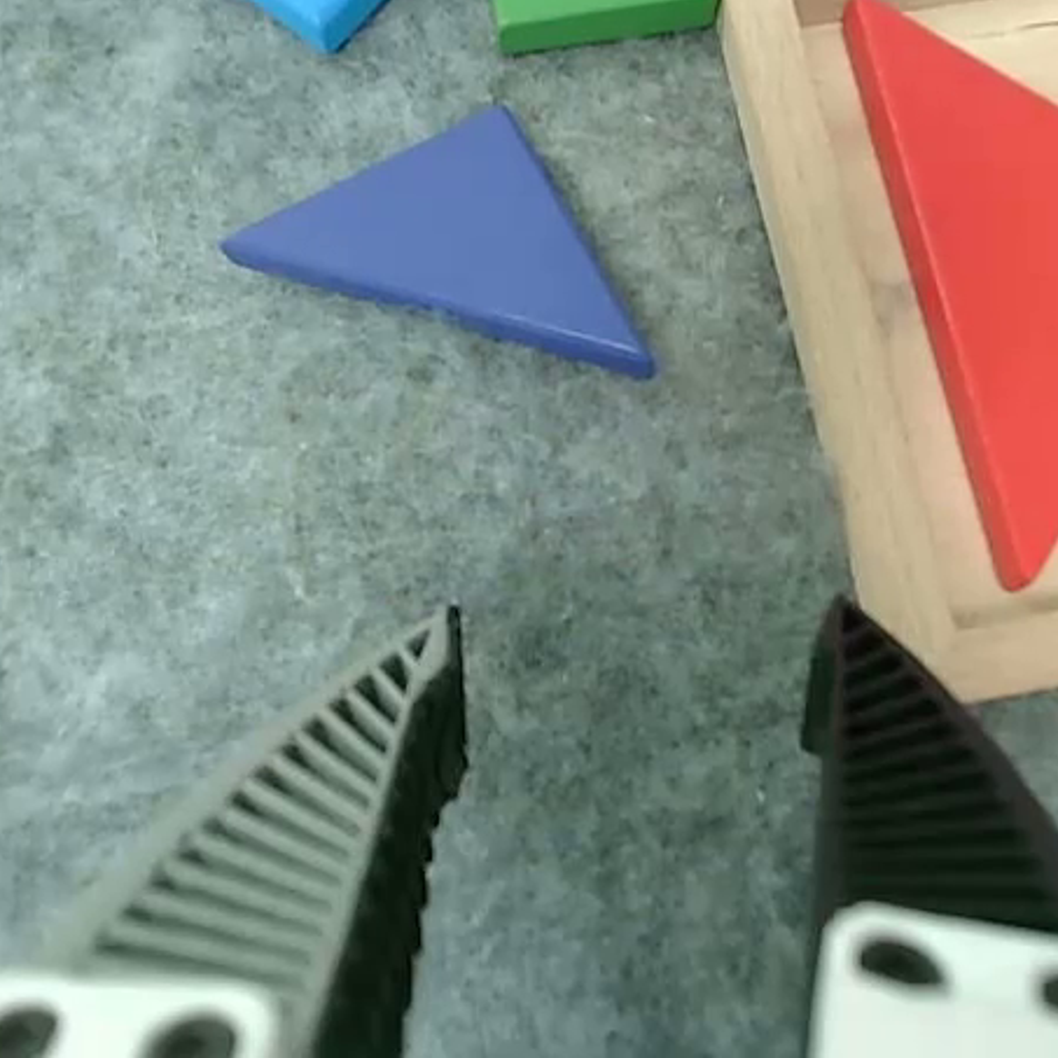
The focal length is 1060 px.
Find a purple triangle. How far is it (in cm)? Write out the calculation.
Pixel: (454, 241)
Edge pixels: (436, 312), (495, 105)
Size in the image = √((495 - 436)² + (312 - 105)²) = 215 px
Actual size ≈ 2.8 cm
Distance from the camera = focal length · actual size / size in the image = 1060 · 2.8 / 215 = 13.8 cm
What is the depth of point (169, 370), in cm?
12.8
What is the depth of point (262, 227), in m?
0.128
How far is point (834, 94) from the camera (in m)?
0.137
